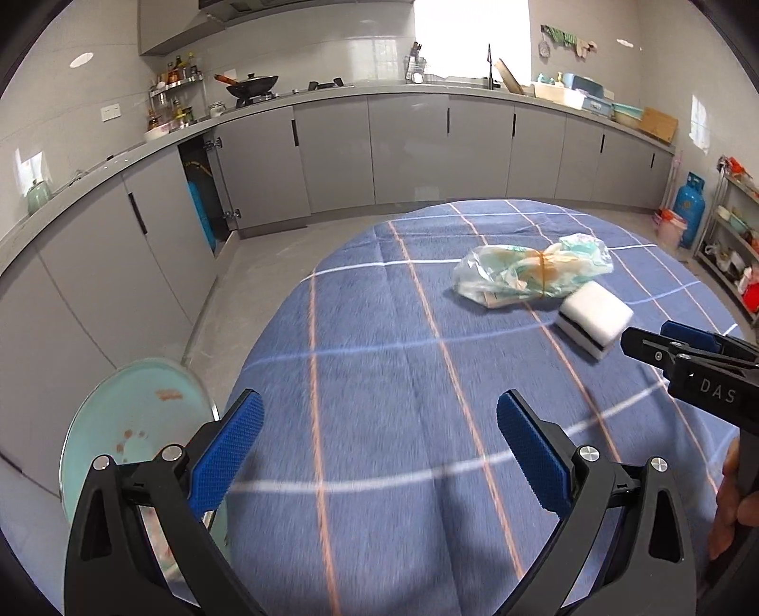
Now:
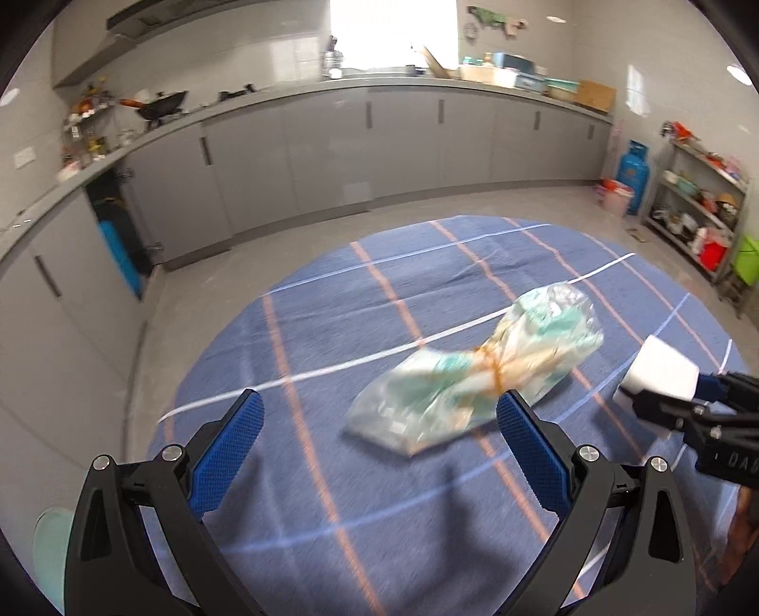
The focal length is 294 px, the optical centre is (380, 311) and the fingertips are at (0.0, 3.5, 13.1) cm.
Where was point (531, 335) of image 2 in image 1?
[563, 248]
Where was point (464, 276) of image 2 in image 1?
[524, 231]
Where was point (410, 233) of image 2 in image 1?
[487, 203]
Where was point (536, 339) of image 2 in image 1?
[566, 251]
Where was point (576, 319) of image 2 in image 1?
[593, 249]
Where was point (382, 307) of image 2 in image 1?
[469, 236]
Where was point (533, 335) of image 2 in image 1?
[564, 248]
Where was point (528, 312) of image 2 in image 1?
[563, 242]
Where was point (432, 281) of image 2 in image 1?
[501, 230]
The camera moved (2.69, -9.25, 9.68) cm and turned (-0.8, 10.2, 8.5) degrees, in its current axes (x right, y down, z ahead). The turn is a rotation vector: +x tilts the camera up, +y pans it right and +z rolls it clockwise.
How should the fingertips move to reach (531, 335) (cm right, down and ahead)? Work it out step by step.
Same point in image 1: (563, 248)
Lens distortion: too large to triangulate
Estimated depth ~ 14.3 cm
Right of the camera ~ 8.1 cm
Down from the camera ~ 1.3 cm
From the fingertips = (right, down, depth) - fingertips = (8.1, 1.3, 14.3) - (0.0, 3.5, 13.1) = (8.1, -2.2, 1.2) cm
Is that point where the fingertips would close? no
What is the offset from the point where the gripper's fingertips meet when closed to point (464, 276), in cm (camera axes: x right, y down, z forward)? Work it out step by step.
Same point in image 1: (524, 231)
Lens distortion: too large to triangulate
Estimated depth ~ 24.0 cm
Right of the camera ~ 7.1 cm
Down from the camera ~ -3.0 cm
From the fingertips = (right, down, depth) - fingertips = (7.1, -3.0, 24.0) - (0.0, 3.5, 13.1) = (7.1, -6.5, 10.9) cm
Is that point where the fingertips would close? no
